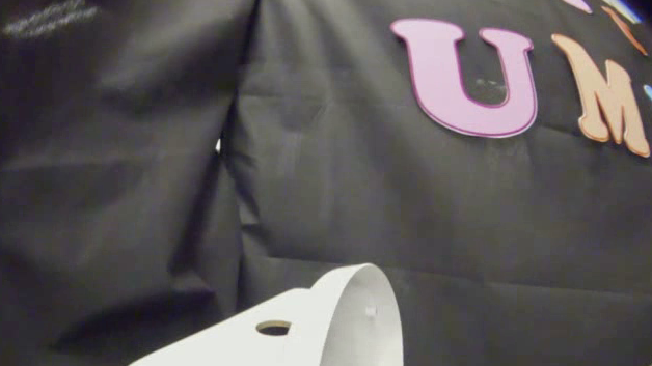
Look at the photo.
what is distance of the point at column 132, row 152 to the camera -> It's 0.368 metres away.
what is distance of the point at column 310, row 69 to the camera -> It's 0.683 metres away.
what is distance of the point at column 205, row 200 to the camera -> It's 0.532 metres away.
